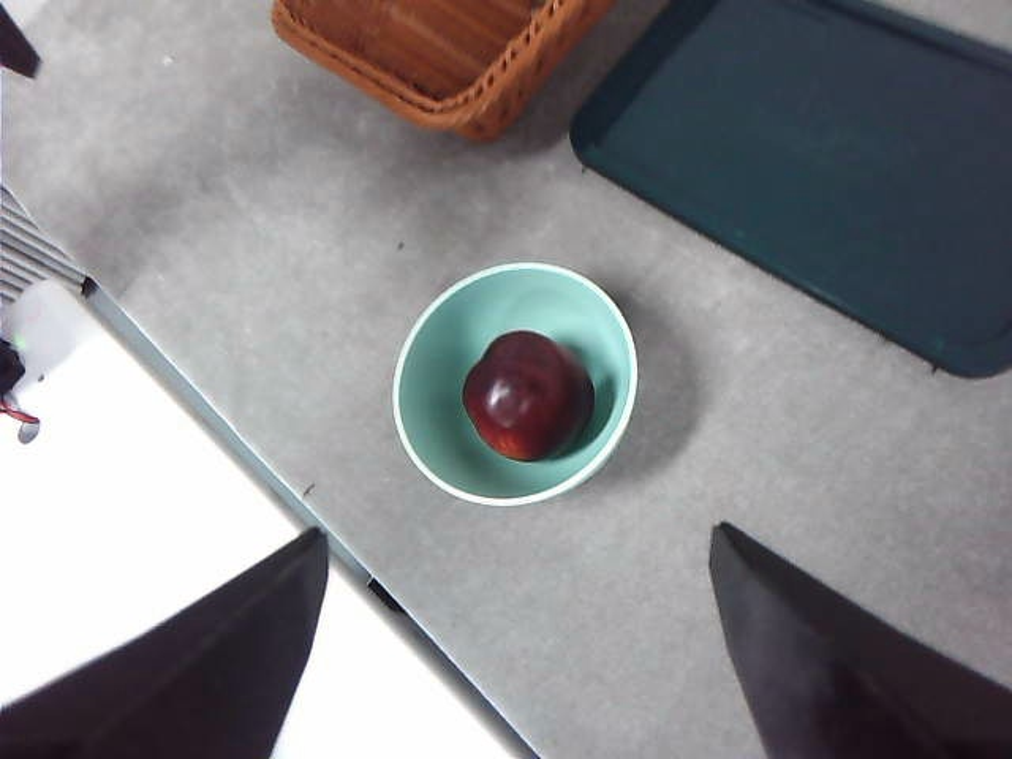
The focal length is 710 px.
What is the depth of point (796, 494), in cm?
33.3
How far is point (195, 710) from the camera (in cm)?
8.1
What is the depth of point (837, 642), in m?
0.082
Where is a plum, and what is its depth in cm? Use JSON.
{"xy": [525, 392], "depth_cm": 32.5}
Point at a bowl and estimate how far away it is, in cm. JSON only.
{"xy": [426, 429], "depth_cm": 35.1}
